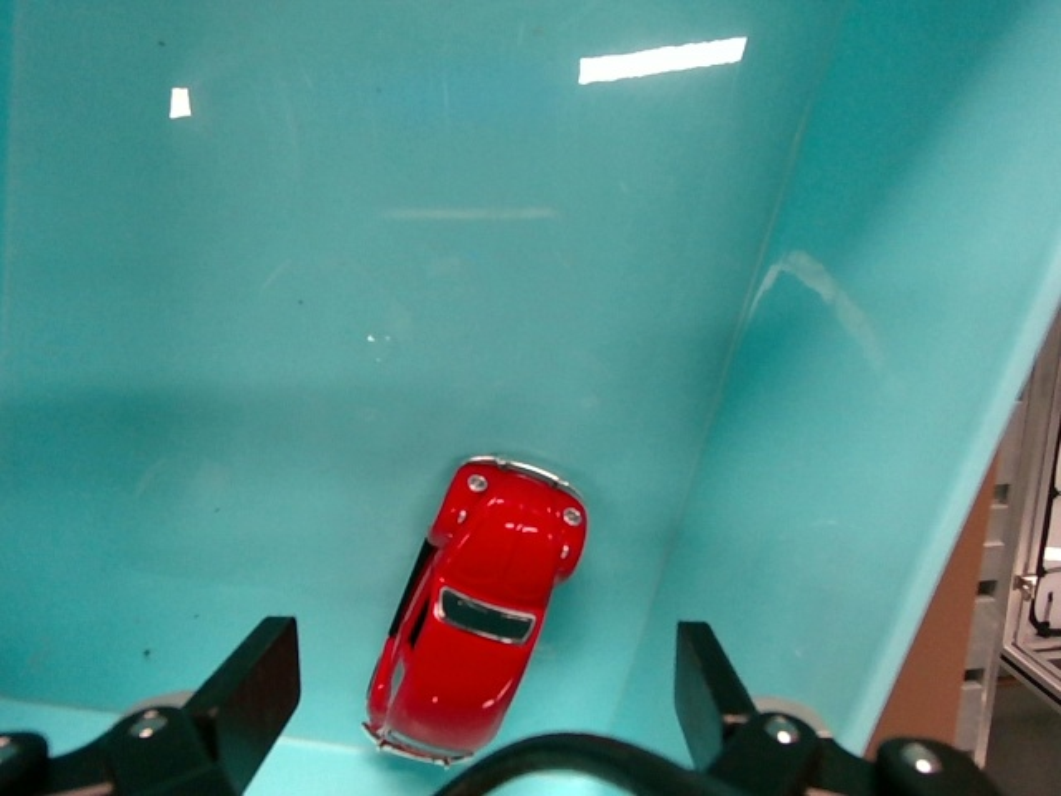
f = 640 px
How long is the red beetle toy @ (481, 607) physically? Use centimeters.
Roughly 10.6 cm at its longest.
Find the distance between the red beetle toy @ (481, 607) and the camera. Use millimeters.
194 mm or so.
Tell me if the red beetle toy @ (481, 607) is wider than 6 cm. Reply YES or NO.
NO
